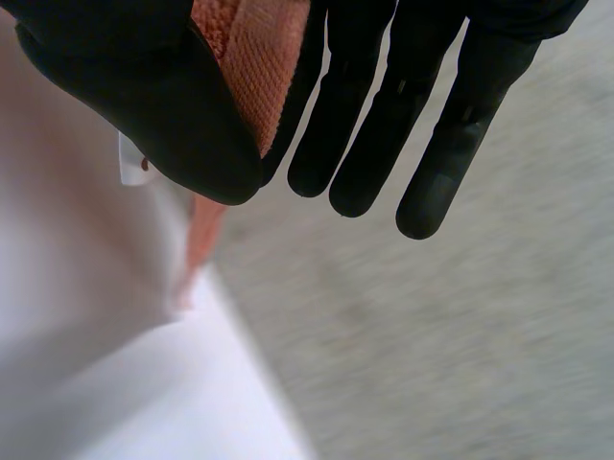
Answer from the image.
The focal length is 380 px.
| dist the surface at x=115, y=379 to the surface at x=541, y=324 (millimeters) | 486 |
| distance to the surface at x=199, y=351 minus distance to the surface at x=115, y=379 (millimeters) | 132 |
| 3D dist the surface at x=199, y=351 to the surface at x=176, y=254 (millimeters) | 142 |
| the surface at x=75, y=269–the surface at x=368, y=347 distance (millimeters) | 369 |
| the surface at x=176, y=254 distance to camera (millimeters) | 516 |
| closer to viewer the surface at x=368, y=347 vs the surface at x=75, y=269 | surface at x=75, y=269 |
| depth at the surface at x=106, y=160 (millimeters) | 479 |
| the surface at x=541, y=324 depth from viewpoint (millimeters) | 475 |
